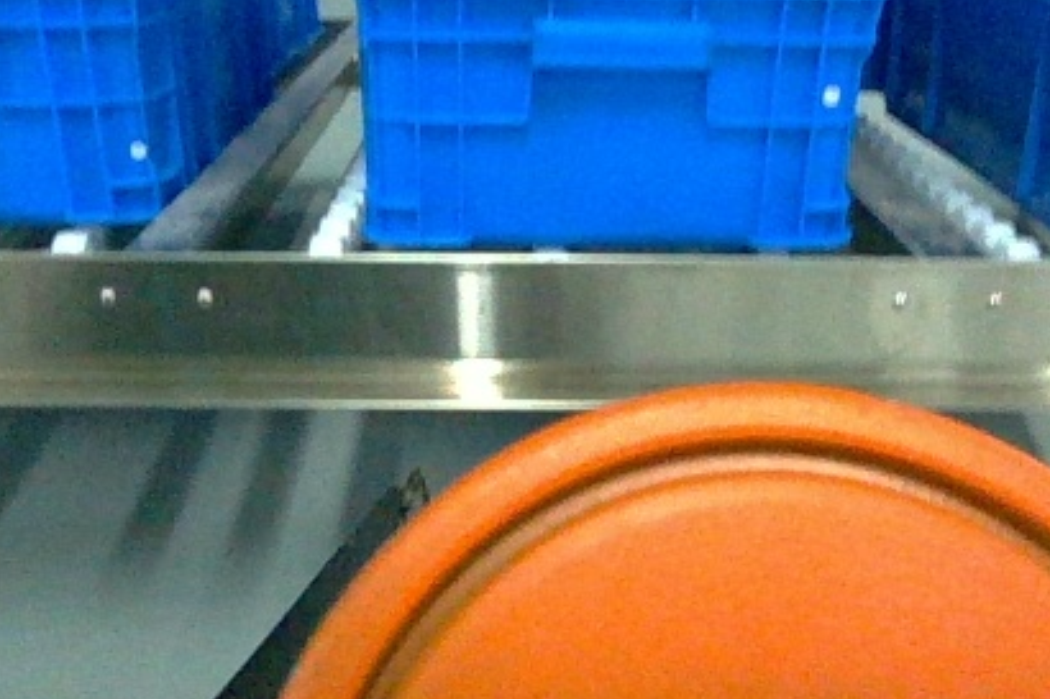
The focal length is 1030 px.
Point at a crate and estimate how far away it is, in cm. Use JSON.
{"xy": [595, 88], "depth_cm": 61.5}
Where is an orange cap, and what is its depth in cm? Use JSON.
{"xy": [733, 626], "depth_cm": 7.9}
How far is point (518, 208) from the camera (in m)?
0.65
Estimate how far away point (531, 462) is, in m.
0.09
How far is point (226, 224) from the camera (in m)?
0.67
